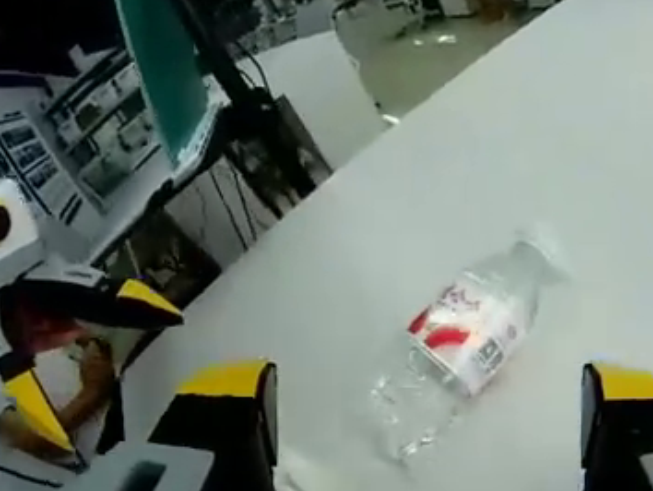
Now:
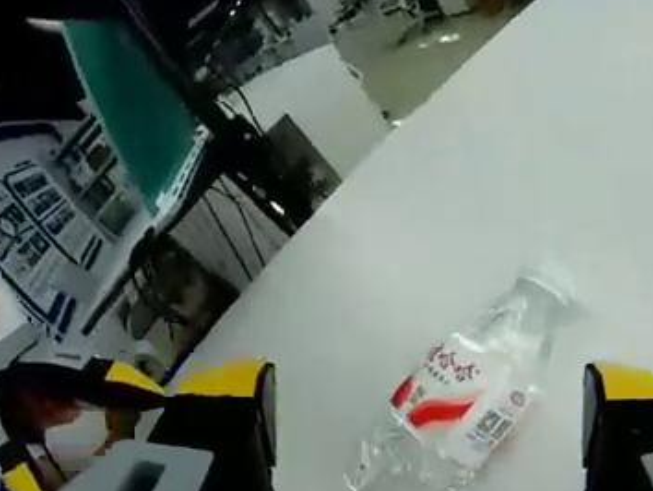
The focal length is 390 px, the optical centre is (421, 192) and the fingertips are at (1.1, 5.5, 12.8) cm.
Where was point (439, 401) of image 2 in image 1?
[451, 327]
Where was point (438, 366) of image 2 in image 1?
[449, 301]
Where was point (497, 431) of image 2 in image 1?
[494, 359]
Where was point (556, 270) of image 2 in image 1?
[545, 239]
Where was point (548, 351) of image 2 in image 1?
[535, 308]
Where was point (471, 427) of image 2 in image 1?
[474, 351]
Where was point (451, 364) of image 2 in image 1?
[461, 300]
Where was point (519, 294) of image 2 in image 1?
[515, 254]
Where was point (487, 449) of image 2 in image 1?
[486, 375]
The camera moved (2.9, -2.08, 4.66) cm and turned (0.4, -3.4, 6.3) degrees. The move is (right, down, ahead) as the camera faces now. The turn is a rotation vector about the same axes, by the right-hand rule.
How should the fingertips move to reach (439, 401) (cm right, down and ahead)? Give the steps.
Same point in image 1: (451, 327)
Lens distortion: too large to triangulate
Depth by eye ≈ 15.9 cm
Right of the camera ≈ 0.8 cm
Down from the camera ≈ 9.5 cm
Offset = (right, down, depth) - fingertips = (0.8, 9.5, 15.9) - (1.1, 5.5, 12.8) = (-0.3, 4.0, 3.1) cm
Between the fingers? no
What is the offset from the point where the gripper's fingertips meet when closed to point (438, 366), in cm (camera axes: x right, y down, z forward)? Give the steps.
Same point in image 1: (449, 301)
Lens distortion: too large to triangulate
Depth by eye ≈ 17.4 cm
Right of the camera ≈ 0.8 cm
Down from the camera ≈ 8.4 cm
Offset = (right, down, depth) - fingertips = (0.8, 8.4, 17.4) - (1.1, 5.5, 12.8) = (-0.3, 2.9, 4.6) cm
Between the fingers? no
